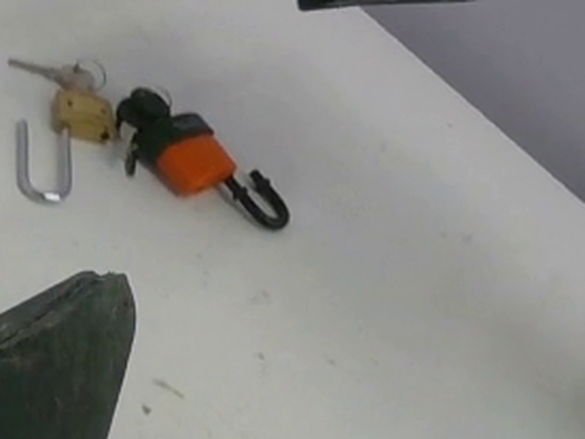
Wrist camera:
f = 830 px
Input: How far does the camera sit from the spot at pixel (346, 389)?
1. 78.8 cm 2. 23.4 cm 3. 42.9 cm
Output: 3.
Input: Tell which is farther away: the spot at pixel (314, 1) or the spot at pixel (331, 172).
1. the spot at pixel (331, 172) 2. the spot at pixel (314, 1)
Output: 1.
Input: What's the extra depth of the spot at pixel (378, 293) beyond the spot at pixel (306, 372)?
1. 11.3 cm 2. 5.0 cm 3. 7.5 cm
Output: 3.
